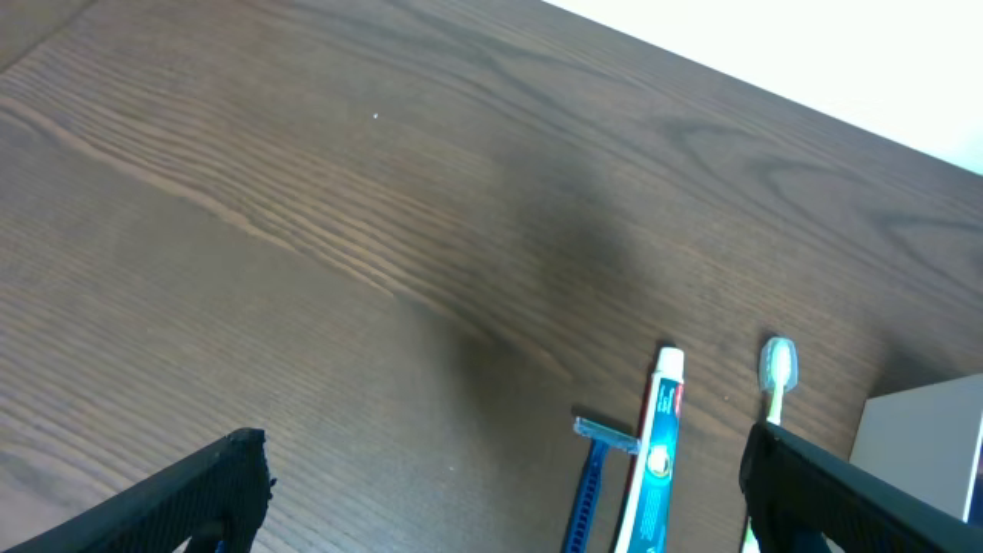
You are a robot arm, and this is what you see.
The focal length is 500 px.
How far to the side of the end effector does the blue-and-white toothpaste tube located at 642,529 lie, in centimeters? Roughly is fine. right by 9 cm
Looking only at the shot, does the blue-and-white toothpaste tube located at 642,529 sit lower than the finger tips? yes
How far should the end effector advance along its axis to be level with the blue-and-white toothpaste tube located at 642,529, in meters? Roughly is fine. about 0.13 m
